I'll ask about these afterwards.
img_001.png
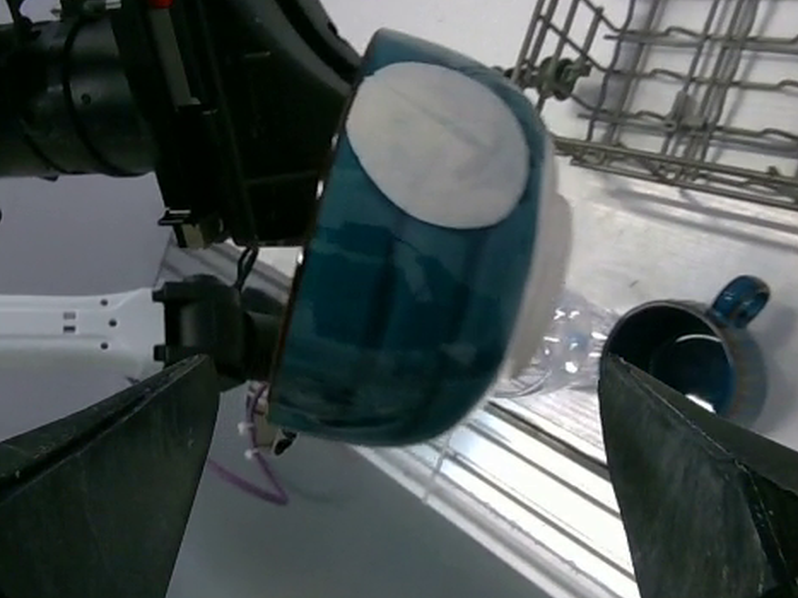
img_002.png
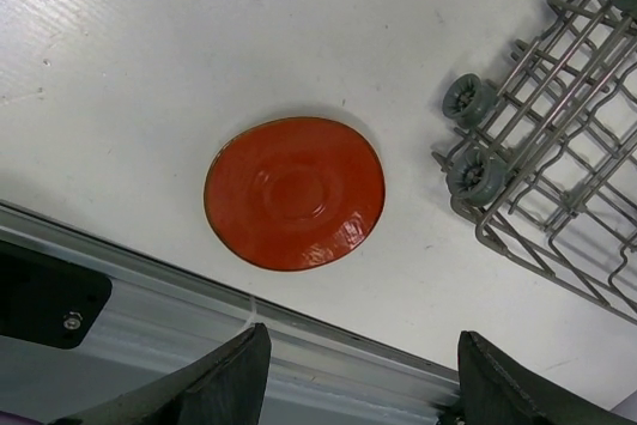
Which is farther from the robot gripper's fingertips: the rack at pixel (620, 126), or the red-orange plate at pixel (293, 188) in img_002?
the rack
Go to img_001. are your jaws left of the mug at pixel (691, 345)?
yes
